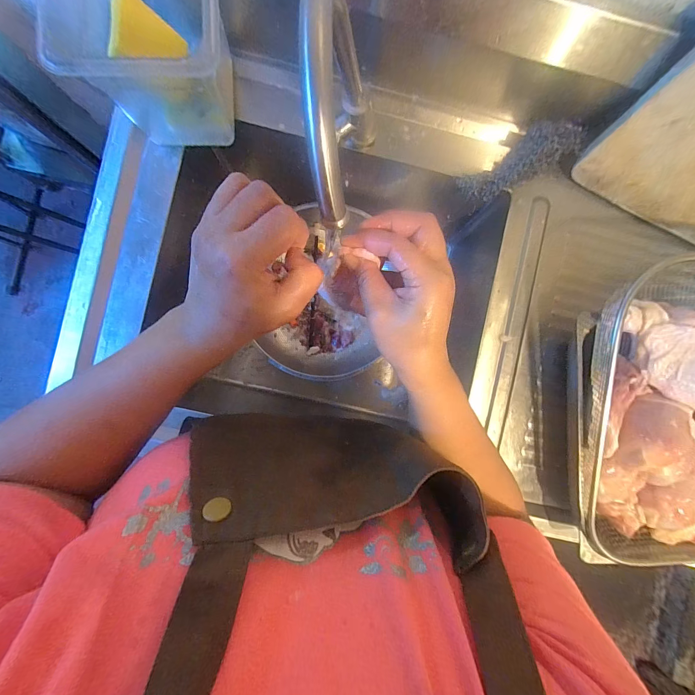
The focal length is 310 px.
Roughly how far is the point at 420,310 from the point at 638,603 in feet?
6.545

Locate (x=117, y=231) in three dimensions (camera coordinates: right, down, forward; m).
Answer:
(-0.307, -0.155, 0.415)

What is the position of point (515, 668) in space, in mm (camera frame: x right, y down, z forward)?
(80, 152, 148)

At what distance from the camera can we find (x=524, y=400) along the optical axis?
443 mm

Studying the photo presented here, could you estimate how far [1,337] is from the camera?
1.298 m

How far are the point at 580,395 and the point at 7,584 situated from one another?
514 mm

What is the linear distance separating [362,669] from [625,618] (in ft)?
6.461

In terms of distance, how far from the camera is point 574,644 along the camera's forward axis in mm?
166

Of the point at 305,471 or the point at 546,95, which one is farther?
the point at 546,95

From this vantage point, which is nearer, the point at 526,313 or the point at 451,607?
the point at 451,607

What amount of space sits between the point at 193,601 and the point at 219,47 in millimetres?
515

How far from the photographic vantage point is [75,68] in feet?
0.926

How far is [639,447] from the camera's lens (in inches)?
13.98

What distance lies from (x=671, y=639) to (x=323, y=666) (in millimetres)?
2036

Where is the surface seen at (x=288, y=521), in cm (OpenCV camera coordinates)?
(-3.5, 10.3, 18.4)

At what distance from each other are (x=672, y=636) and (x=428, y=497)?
1939 mm

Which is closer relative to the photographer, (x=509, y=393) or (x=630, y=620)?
(x=509, y=393)

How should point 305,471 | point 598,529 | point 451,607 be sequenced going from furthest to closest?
point 598,529, point 305,471, point 451,607

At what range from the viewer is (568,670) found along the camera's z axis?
0.501 ft

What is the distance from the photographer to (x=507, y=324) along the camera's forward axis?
0.450 meters

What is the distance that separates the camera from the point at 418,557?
0.193 metres

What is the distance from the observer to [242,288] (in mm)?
203

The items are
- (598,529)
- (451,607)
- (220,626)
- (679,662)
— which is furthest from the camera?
(679,662)
